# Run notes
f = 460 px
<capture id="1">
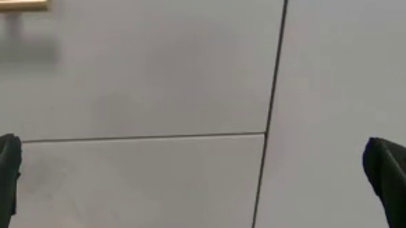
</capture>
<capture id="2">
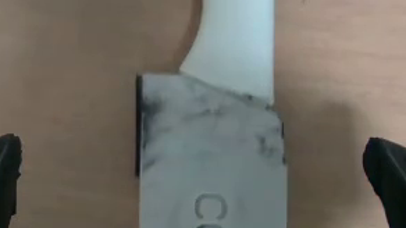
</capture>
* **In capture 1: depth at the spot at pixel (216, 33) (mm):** 303
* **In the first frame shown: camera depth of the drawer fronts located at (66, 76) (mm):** 302
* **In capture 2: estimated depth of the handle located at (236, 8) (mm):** 158
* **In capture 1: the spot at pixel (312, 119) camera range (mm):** 362
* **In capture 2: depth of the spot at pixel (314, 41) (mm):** 178
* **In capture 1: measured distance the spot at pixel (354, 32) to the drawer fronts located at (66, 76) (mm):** 195
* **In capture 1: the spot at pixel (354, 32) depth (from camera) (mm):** 321
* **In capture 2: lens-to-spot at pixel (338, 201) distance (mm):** 163
